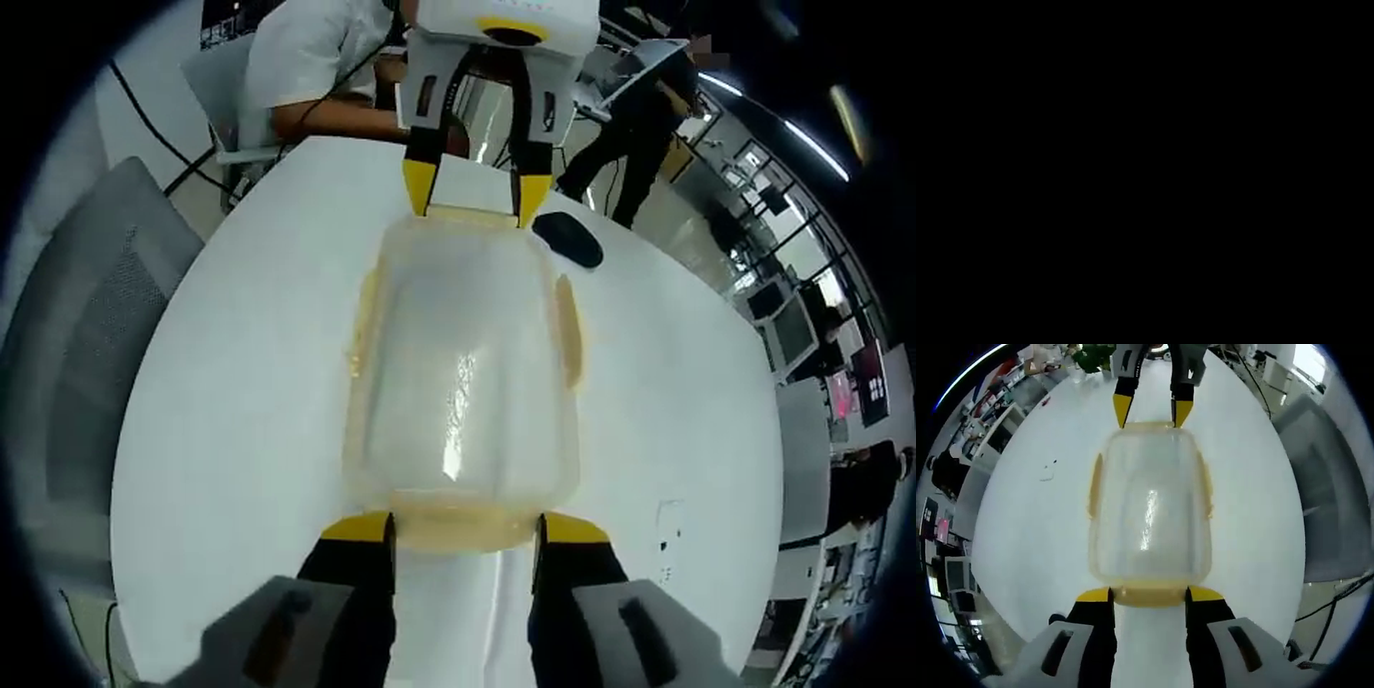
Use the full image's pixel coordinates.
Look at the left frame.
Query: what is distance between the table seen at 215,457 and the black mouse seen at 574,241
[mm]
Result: about 450 mm
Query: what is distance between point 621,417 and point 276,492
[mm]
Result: about 331 mm
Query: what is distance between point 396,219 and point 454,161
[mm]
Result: about 181 mm
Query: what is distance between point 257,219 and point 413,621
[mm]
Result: about 433 mm
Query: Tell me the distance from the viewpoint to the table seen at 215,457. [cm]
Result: about 17.6 cm
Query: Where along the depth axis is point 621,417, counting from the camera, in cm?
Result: about 28.7 cm
